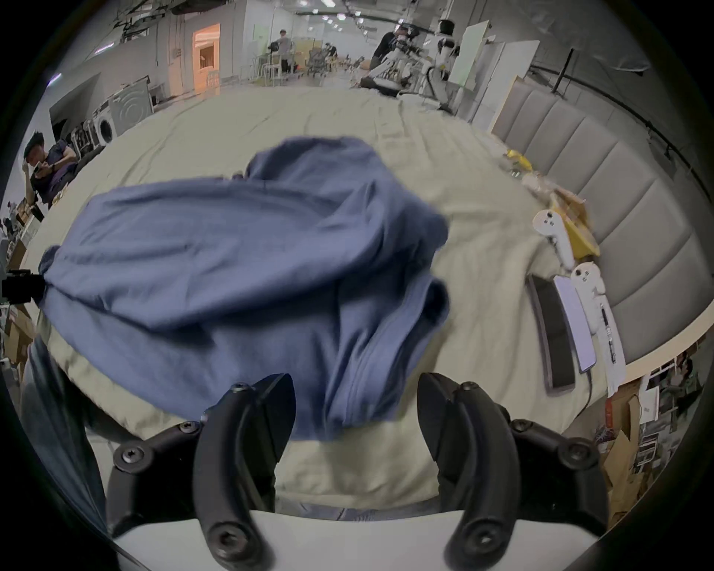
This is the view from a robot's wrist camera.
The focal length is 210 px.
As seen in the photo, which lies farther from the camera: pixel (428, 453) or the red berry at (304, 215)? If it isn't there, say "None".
None
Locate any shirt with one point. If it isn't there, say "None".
(231, 252)
